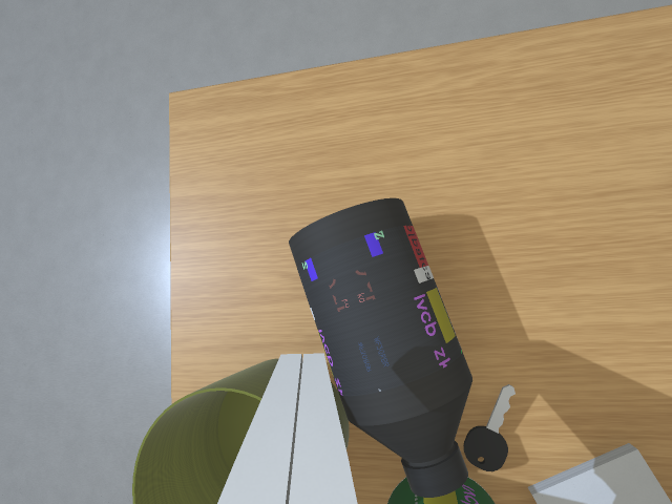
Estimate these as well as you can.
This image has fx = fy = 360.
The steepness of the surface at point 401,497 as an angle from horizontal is 90°.
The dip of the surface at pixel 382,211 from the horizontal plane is 40°.
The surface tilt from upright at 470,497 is 0°.
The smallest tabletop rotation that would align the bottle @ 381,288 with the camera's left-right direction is 70°.
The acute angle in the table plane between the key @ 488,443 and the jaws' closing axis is 66°.
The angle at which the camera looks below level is 78°.
